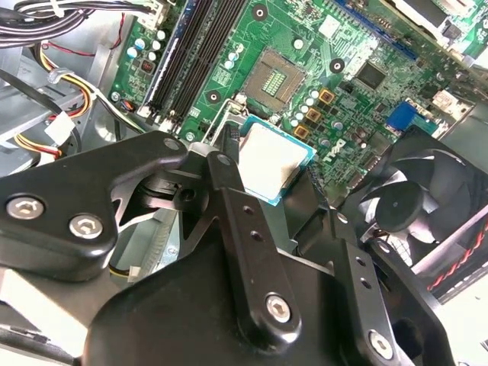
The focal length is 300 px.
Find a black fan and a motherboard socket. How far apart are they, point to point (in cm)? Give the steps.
Black fan: at (408, 201), depth ≈ 19.0 cm
Motherboard socket: at (274, 76), depth ≈ 25.2 cm
Difference across the image ≈ 12.8 cm
Depth difference = 25.2 − 19.0 = 6.2 cm
Straight-line distance = √(difference across the image² + depth difference²) = √(12.8² + 6.2²) = 14.2 cm
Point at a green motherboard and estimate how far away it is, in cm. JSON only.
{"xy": [366, 46], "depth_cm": 24.0}
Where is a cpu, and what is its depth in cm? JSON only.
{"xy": [274, 159], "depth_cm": 14.8}
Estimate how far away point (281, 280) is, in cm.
6.9
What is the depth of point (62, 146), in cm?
26.9
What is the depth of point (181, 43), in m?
0.24
